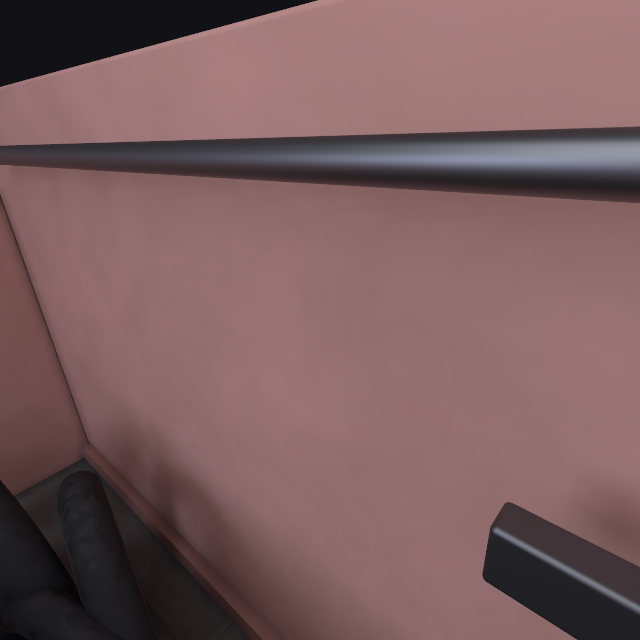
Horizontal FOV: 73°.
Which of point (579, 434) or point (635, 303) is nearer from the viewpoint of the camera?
point (635, 303)

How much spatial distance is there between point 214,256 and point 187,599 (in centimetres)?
126.1

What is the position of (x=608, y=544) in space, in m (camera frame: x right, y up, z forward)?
(0.311, -0.242, 0.467)

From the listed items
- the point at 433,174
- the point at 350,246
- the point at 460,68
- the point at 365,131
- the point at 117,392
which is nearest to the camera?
the point at 433,174

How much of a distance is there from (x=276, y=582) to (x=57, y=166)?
3.575 ft

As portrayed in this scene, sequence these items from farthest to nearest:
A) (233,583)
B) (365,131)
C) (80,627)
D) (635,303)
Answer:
(233,583), (80,627), (365,131), (635,303)

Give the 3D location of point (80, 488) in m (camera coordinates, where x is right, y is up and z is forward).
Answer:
(-0.592, -0.417, 1.070)

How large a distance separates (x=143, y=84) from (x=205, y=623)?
150.3 centimetres

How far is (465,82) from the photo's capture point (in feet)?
1.312

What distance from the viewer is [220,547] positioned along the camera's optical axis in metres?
1.331

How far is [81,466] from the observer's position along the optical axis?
2.030 metres

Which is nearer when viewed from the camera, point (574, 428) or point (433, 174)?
point (433, 174)

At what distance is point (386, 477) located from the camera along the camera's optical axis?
0.678 meters

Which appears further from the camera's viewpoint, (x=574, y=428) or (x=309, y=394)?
(x=309, y=394)

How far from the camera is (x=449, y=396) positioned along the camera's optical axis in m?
0.540

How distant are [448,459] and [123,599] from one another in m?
0.786

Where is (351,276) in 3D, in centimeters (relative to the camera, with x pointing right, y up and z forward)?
(4.2, 5.8, 57.8)

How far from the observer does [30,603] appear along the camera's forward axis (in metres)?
0.905

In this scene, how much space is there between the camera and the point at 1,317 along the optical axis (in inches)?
65.94

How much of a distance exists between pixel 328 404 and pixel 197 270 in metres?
0.367

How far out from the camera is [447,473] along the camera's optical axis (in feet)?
1.930

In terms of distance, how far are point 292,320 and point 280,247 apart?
0.119 meters

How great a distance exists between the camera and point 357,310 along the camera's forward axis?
1.946 ft
